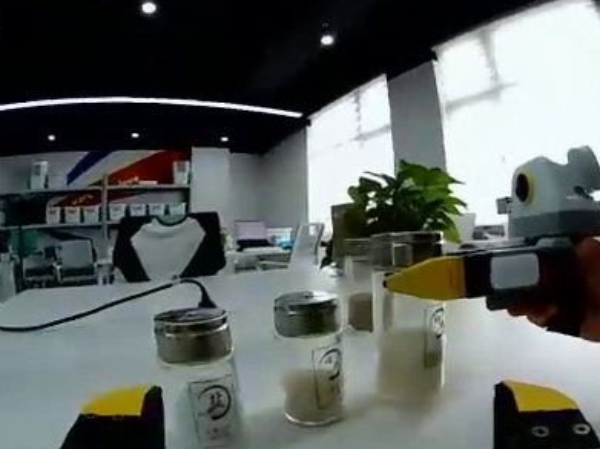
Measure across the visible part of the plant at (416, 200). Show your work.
True span ≈ 38.7 cm
Edges: (350, 197), (463, 203)
Span in pixels = sqrt((463 - 350)^2 + (203 - 197)^2) = 113 px
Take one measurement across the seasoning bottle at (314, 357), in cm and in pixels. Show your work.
True span ≈ 3.7 cm
Edges: (284, 360), (341, 356)
Span in pixels = sqrt((341 - 284)^2 + (360 - 356)^2) = 57 px
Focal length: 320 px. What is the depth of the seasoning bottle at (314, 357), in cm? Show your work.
Depth = focal length * true span / span in pixels = 320 * 3.7 / 57 = 20.8 cm
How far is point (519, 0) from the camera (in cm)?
175.0
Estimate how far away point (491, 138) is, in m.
2.303
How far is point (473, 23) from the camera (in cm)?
217.9
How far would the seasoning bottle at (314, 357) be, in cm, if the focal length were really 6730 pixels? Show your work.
Depth = focal length * true span / span in pixels = 6730 * 3.7 / 57 = 436.9 cm
